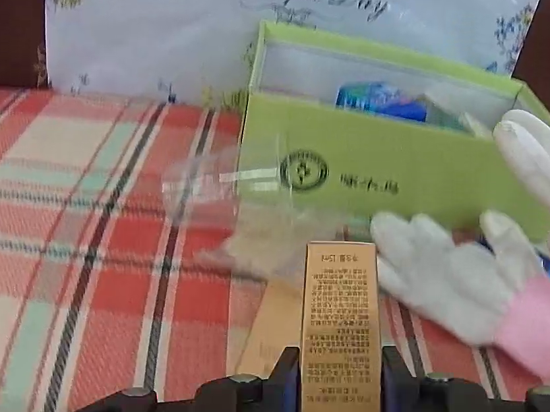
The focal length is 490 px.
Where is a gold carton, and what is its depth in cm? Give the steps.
Location: (341, 320)
Opposite edges: (300, 359), (381, 361)
Size in the image = √((381 - 300)² + (361 - 359)²) = 81 px
Real size ≈ 2.3 cm
Distance = focal length × real size / size in the image = 490 × 2.3 / 81 = 13.9 cm
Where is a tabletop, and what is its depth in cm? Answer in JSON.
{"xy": [18, 254], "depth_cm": 26.6}
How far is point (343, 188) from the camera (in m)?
0.364
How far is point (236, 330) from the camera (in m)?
0.276
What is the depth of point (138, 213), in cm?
32.2
